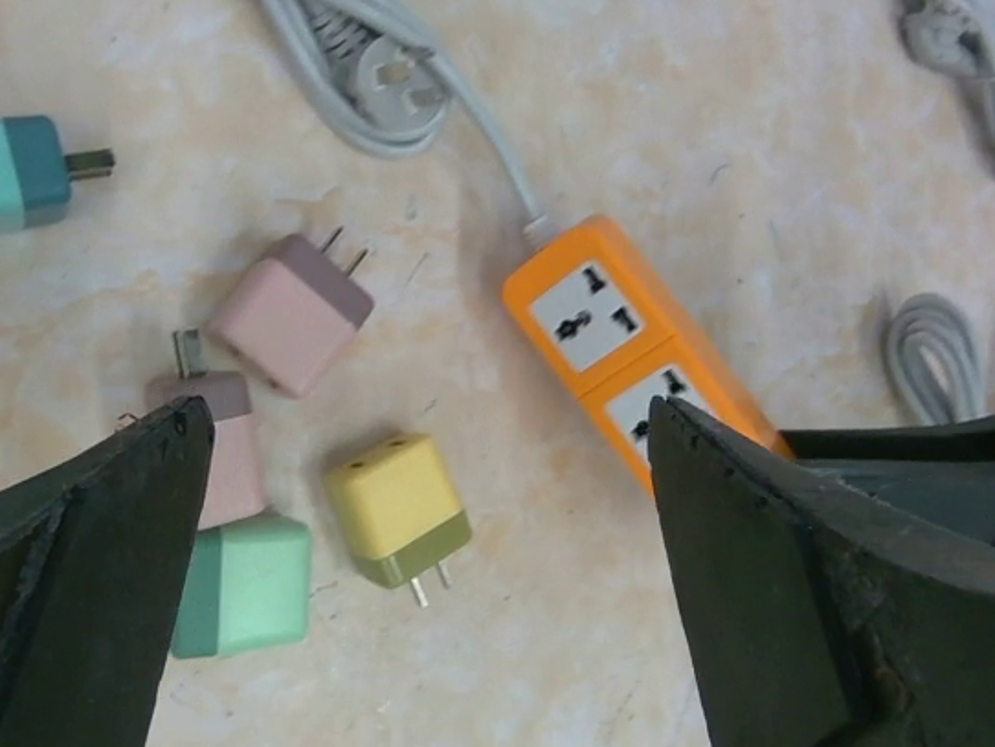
<question>Would someone who claims the pink plug at pixel (292, 314) lies left of the image centre be mistaken?
A: no
B: yes</question>
<answer>A: no</answer>
<question>Putting the orange plastic power strip at pixel (628, 351) into the spot the pink plug at pixel (292, 314) currently occupies means moving it which way in the image, left or right?
A: right
B: left</question>
<answer>B: left</answer>
<question>If the items were numbered upward starting from the bottom of the picture, which of the yellow plug at pixel (395, 500) or the pink plug at pixel (292, 314) gets the larger number?
A: the pink plug
B: the yellow plug</question>
<answer>A: the pink plug</answer>
<question>Suppose a haze effect is added that grows stronger toward the top of the picture; which of the yellow plug at pixel (395, 500) or the orange plastic power strip at pixel (628, 351) looks hazier?
A: the yellow plug
B: the orange plastic power strip</question>
<answer>B: the orange plastic power strip</answer>
<question>If a scanner bar swept this photo starting at its right side, which would it pass over sooner, the orange plastic power strip at pixel (628, 351) or the yellow plug at pixel (395, 500)?
A: the orange plastic power strip
B: the yellow plug</question>
<answer>A: the orange plastic power strip</answer>
